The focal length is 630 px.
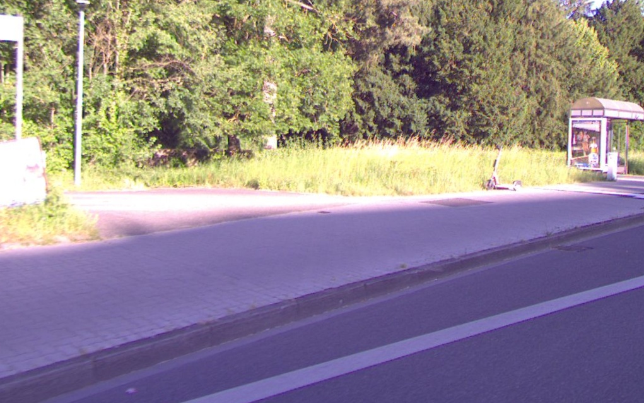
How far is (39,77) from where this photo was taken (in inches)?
630

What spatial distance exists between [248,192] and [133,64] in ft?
22.7

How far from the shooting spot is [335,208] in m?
11.7

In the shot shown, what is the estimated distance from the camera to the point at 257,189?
50.0 feet

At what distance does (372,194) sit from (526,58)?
45.5 metres

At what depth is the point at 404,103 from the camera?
5467cm

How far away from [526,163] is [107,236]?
14741 mm

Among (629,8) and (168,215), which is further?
(629,8)

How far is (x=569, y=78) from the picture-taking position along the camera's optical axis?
5533cm

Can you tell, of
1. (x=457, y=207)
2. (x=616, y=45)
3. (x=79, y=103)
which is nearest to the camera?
(x=457, y=207)

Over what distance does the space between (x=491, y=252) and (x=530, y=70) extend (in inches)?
1982

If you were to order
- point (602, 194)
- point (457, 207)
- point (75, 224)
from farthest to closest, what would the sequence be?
point (602, 194), point (457, 207), point (75, 224)

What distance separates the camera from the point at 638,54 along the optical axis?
62.0m

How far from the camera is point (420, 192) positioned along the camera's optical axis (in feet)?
50.5

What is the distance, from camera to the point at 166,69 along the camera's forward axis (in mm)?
17905

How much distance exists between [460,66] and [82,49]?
40.1 meters

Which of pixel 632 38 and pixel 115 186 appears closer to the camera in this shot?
pixel 115 186

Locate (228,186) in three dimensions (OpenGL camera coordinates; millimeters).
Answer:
(-2440, 396, -16258)

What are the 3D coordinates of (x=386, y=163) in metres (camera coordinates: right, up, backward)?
(1.77, 1.00, -17.06)

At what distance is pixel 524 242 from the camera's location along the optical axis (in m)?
9.22

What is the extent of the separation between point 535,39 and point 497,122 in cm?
1010

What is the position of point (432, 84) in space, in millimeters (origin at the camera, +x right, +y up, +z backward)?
(9818, 10022, -55221)

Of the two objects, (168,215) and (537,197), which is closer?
(168,215)
